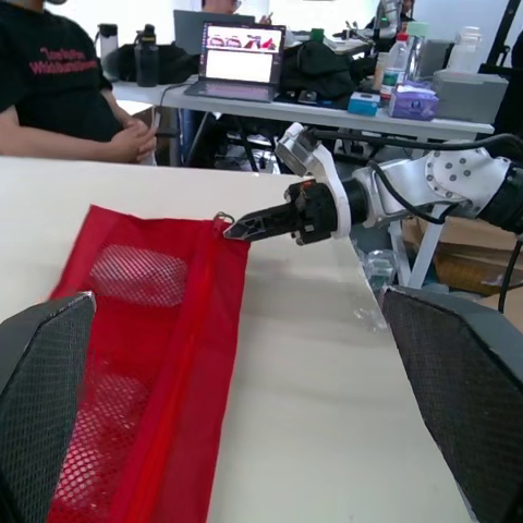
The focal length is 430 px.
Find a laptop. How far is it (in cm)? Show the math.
Position in the image: (240, 55)
Edge pixels: (200, 57), (281, 65)
Span in pixels = sqrt((281 - 200)^2 + (65 - 57)^2) = 81 px
Real span: about 28.3 cm
Depth = focal length * real span / span in pixels = 430 * 28.3 / 81 = 150.2 cm
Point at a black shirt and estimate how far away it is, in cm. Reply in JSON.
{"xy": [8, 55], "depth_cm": 91.5}
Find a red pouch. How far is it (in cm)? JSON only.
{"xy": [166, 278], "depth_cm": 39.5}
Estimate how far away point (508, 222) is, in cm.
38.2
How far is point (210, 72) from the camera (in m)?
1.53
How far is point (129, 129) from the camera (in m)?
1.05
